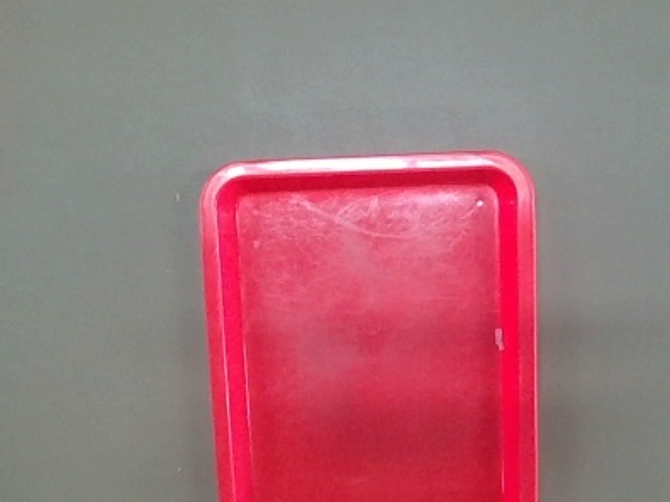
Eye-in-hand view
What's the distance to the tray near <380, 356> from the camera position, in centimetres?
55.3 cm, roughly.

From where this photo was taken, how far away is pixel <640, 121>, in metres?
That's 0.523 m.

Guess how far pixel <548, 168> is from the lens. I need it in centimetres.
Roughly 53.2 cm.

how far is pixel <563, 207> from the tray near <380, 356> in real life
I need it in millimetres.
Straight line: 196 mm.

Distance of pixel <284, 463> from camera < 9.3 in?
nope

